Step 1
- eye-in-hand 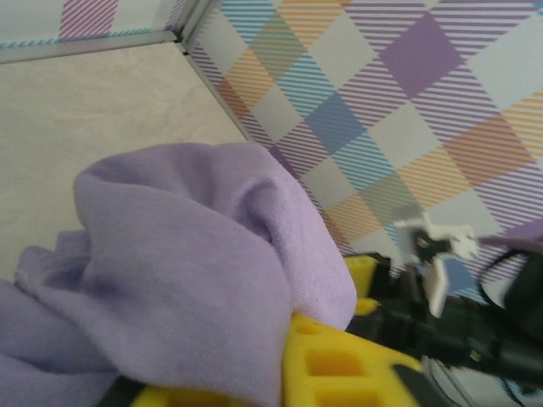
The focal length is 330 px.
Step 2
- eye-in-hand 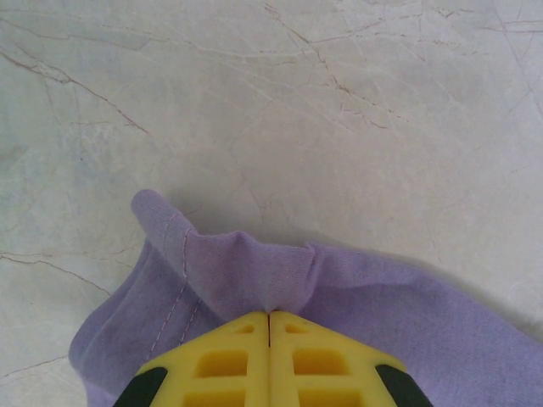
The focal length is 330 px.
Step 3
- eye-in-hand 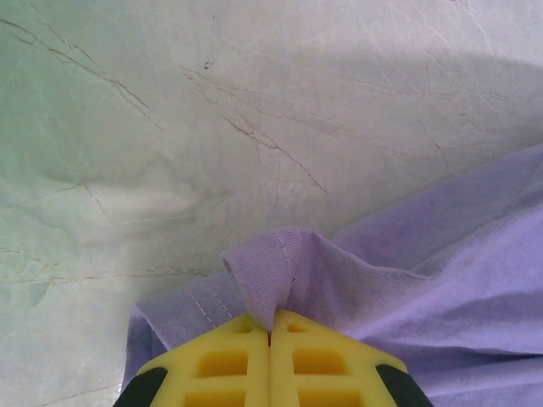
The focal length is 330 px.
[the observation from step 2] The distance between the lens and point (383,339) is 10 centimeters.
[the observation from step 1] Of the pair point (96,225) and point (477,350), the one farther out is point (477,350).
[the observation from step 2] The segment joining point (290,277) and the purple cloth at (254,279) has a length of 1 centimeter.
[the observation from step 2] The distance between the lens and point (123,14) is 10 centimeters.
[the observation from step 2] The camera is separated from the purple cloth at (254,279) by 10 centimeters.
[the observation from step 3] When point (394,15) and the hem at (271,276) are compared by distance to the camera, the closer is the hem at (271,276).
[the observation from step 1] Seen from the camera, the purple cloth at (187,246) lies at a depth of 7 centimeters.
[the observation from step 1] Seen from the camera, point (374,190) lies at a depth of 63 centimeters.
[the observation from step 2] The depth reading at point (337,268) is 10 centimeters.
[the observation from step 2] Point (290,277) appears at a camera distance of 10 centimeters.
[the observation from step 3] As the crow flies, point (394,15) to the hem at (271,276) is 12 centimeters.
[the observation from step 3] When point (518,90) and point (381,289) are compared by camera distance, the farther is point (518,90).
